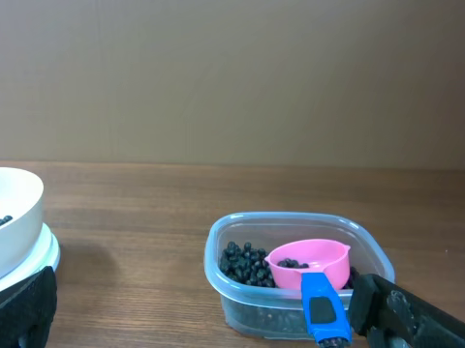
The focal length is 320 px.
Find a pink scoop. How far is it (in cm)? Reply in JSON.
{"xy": [321, 252], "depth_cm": 32.2}
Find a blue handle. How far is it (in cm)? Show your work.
Location: (323, 305)
Endpoints: (305, 311), (342, 305)
Apparent size = √((342 - 305)² + (311 - 305)²) = 37 px
Actual size ≈ 2.5 cm
Depth = focal length · actual size / apparent size = 320 · 2.5 / 37 = 21.6 cm
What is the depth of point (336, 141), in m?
0.608
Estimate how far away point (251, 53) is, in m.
0.543
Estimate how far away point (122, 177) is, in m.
0.583
